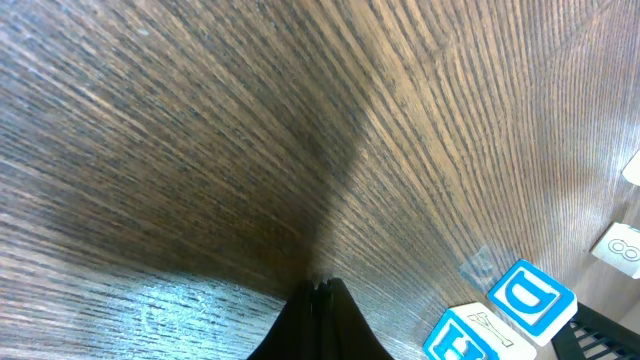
The distance from the camera to the surface at [498, 49] comes out to 89 mm.
Along the camera's viewing axis, the surface at [105, 238] is 60 mm out.
From the look of it, the surface at [385, 39] is 69 mm from the camera.
Measured from the camera, the surface at [190, 191] is 64 mm away.
Out of the surface at [578, 48] and the surface at [272, 104], the one further from the camera is the surface at [578, 48].
Measured from the camera, the surface at [522, 75] is 100 mm away.
